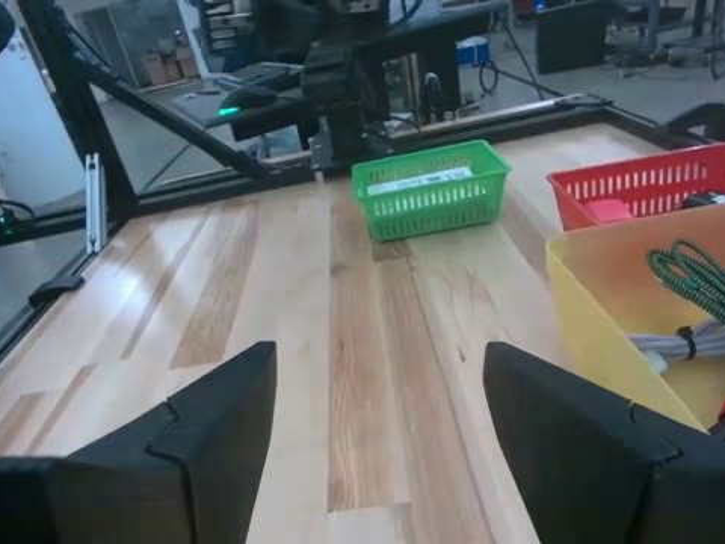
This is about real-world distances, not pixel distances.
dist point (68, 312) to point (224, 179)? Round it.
Straight line: 34 centimetres.
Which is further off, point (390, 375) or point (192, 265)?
The more distant is point (192, 265).
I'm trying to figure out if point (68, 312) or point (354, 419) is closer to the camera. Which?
It's point (354, 419).
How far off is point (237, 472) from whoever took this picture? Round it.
8 centimetres.
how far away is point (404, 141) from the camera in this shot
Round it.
About 76 centimetres.
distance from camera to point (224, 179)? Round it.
About 77 centimetres.
